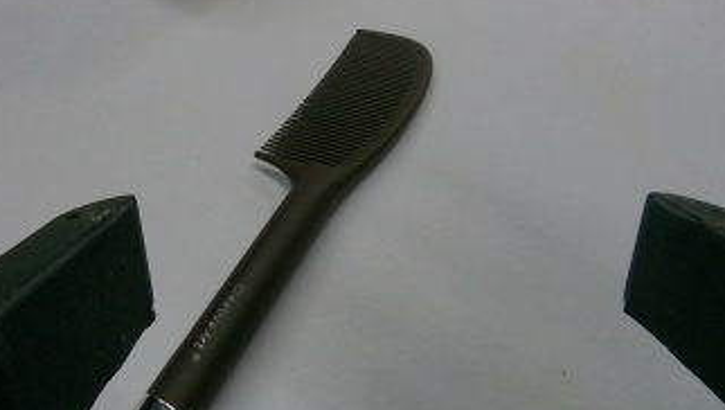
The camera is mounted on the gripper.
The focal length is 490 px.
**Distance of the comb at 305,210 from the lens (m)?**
Roughly 0.189 m.

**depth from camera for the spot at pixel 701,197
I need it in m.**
Roughly 0.203 m.

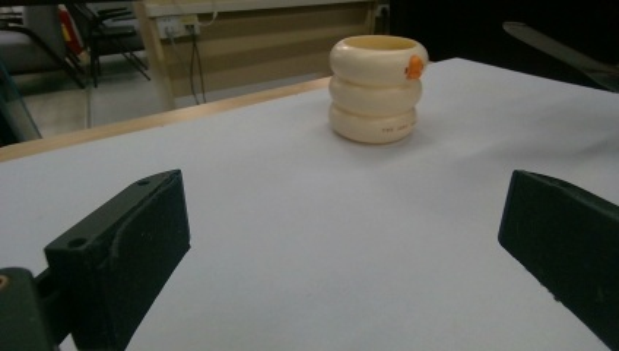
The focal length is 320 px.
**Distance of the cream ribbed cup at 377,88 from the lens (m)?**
Roughly 0.319 m.

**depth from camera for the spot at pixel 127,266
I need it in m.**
Roughly 0.064 m.

